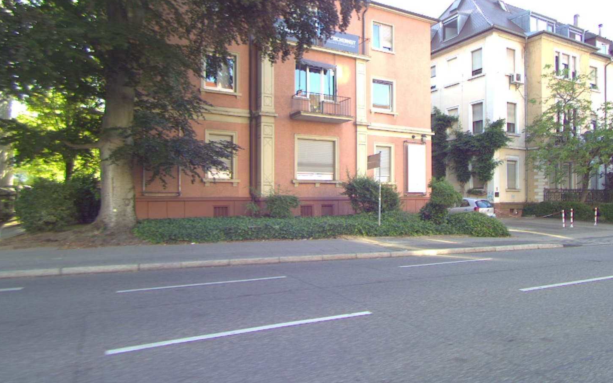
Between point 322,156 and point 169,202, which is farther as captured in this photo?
point 322,156

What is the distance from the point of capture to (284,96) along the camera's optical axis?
62.8ft

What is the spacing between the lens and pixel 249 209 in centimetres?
1904

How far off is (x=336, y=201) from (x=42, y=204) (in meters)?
11.7

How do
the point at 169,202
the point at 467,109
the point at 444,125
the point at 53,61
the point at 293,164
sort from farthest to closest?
the point at 444,125 → the point at 467,109 → the point at 293,164 → the point at 169,202 → the point at 53,61

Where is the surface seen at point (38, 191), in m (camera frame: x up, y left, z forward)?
(0.00, 8.21, 13.56)

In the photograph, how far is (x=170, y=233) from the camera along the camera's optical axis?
13.3 m

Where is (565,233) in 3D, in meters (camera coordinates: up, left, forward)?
(-1.61, -10.25, 15.84)

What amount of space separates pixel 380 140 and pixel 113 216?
13.8 metres

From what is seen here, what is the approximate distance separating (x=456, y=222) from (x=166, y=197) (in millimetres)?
11665

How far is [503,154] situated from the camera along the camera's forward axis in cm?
2678

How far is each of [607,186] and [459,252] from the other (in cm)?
2332

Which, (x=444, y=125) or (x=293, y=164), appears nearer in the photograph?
(x=293, y=164)

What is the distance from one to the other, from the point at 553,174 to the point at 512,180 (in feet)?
15.8

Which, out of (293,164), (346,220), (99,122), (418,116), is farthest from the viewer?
(418,116)

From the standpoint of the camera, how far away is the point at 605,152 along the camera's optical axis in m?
23.1

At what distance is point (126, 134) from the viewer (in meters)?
13.7

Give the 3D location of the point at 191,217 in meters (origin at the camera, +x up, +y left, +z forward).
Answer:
(-0.84, 3.87, 14.58)

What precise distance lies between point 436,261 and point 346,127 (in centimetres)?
1241

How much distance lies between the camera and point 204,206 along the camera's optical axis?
1817cm

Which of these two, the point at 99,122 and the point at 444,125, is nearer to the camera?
the point at 99,122

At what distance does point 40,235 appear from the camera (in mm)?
12994

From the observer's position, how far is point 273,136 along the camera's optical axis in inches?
743
